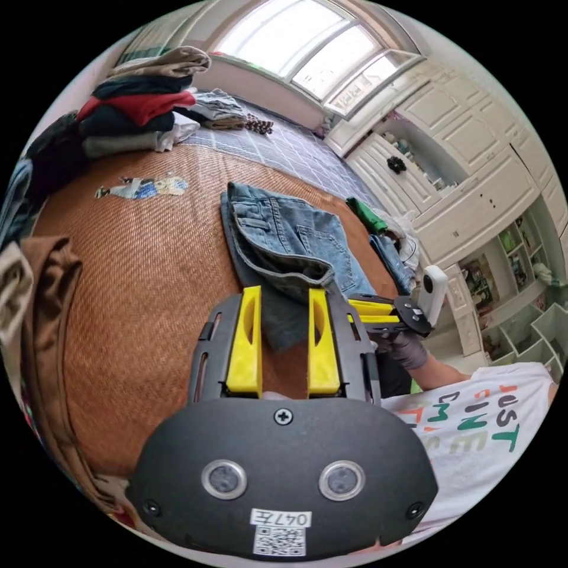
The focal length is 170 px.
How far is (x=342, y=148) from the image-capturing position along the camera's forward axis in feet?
8.899

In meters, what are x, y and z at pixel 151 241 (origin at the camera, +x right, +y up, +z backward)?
(-0.337, 0.122, -0.326)

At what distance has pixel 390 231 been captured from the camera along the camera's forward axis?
5.894 ft

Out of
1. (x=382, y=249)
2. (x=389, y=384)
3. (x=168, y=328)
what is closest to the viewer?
(x=168, y=328)

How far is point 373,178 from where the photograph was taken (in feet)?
8.201

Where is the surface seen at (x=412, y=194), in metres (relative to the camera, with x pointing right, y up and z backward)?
(2.134, 1.601, -2.058)

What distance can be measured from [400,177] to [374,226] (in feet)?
6.343

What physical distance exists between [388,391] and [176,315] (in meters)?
1.001

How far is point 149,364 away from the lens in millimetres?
235

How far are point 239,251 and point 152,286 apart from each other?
22.9cm

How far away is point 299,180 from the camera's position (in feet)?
3.537

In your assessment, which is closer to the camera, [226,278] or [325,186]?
[226,278]

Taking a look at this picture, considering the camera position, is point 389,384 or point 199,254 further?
point 389,384

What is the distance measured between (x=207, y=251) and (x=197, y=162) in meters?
0.502

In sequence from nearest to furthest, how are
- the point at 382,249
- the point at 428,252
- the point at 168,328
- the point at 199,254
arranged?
the point at 168,328 → the point at 199,254 → the point at 382,249 → the point at 428,252

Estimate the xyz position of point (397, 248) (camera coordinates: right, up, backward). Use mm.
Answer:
(1564, 582, -1997)

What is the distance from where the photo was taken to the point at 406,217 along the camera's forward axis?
2.177 metres

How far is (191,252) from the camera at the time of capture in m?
0.385

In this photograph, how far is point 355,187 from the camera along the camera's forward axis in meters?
2.359

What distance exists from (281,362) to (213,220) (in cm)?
45.5

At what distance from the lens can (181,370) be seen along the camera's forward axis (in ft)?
0.880

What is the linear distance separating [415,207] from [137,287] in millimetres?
3345

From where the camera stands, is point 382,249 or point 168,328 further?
point 382,249
